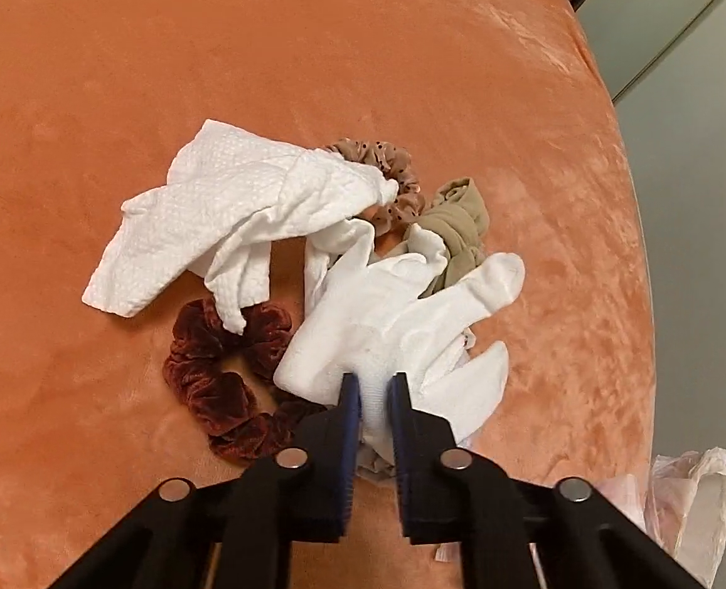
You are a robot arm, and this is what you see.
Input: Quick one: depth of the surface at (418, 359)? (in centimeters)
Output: 14.0 centimeters.
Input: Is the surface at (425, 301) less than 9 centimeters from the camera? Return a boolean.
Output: False
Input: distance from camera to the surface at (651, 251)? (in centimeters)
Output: 114.4 centimeters.
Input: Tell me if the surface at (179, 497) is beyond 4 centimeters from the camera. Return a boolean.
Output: True
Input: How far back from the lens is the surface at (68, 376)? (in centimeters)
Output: 14.0 centimeters.
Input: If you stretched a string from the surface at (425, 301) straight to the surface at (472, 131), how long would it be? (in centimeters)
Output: 20.9 centimeters.
